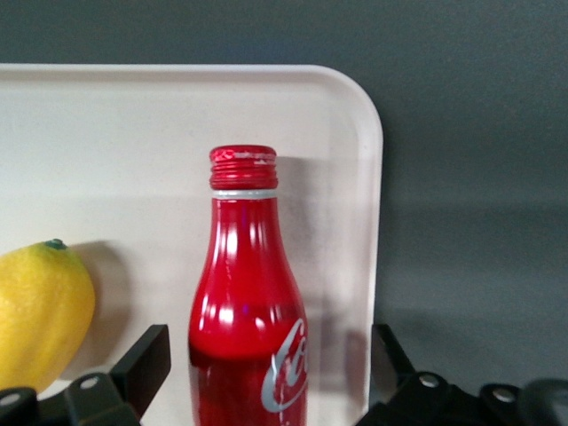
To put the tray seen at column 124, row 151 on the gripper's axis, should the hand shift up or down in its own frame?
The gripper should go up.
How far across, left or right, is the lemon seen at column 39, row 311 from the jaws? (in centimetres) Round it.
That's 9 centimetres to the left.
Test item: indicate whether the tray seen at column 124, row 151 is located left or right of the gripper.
That's left.
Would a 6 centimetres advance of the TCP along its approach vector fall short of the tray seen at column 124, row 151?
no
